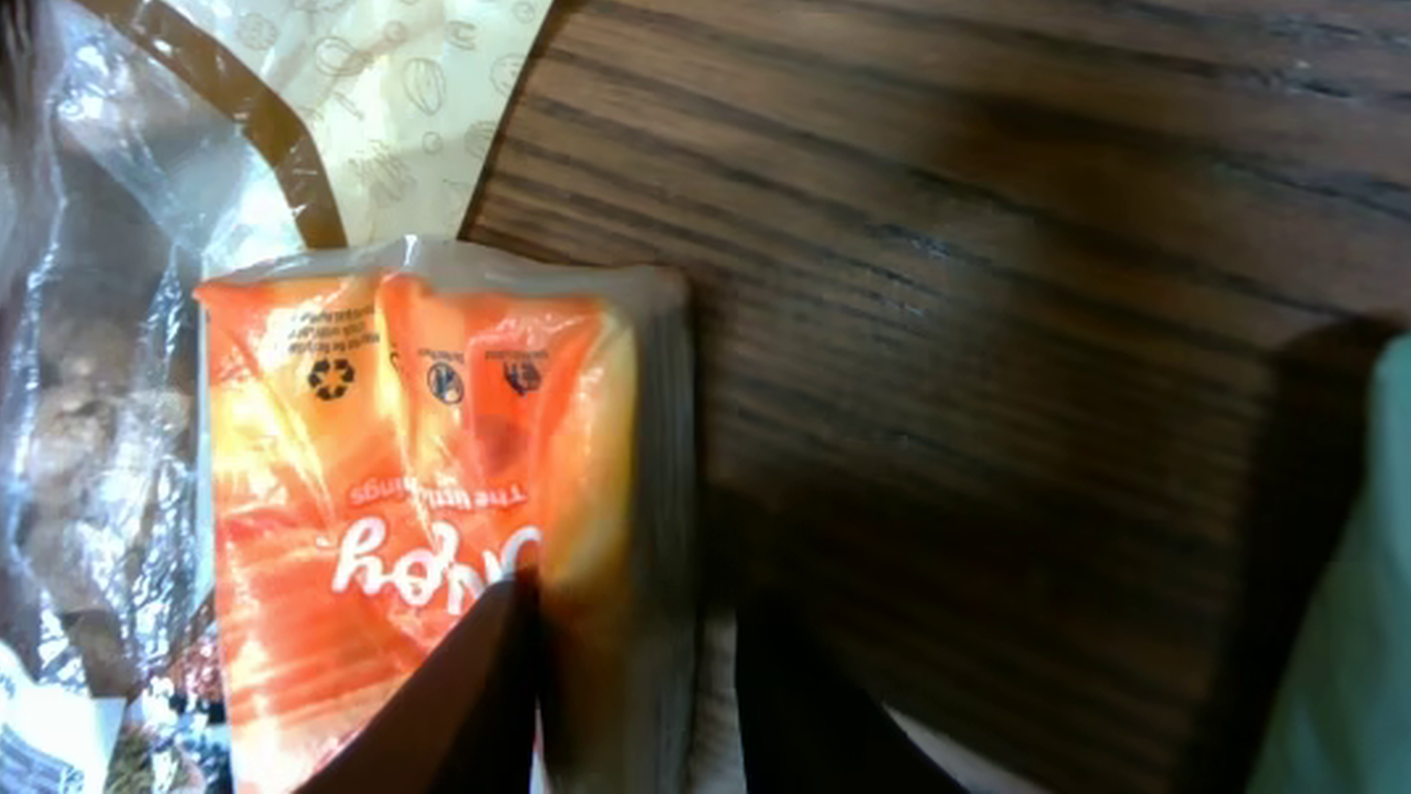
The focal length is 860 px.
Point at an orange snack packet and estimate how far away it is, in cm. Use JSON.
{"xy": [423, 473], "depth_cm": 9.0}
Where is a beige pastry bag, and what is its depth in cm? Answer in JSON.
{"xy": [352, 96], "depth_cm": 9.6}
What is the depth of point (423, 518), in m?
0.092
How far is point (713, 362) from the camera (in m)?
0.098
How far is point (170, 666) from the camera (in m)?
0.117
